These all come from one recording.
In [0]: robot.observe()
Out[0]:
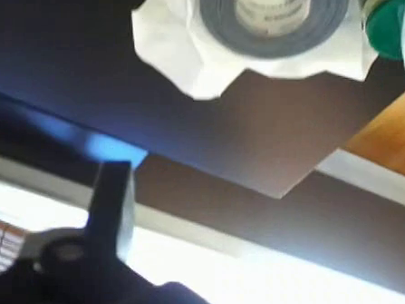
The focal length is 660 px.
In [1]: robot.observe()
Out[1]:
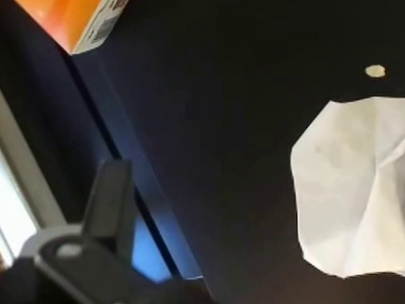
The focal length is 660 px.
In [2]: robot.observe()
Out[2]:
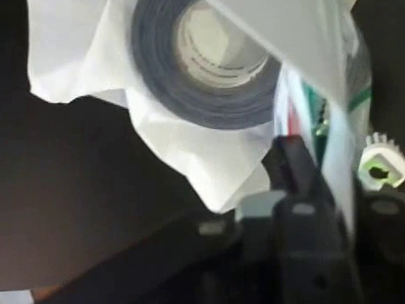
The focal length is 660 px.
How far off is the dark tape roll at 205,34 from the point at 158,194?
Roughly 0.6 ft

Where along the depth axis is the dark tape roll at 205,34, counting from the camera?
Roughly 1.8 ft

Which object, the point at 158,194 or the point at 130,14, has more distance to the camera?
The point at 158,194

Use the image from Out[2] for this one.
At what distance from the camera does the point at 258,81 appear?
Roughly 1.8 ft

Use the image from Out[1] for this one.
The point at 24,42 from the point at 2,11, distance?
Roughly 0.2 ft

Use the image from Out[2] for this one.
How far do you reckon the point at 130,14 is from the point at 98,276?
Roughly 1.5 ft

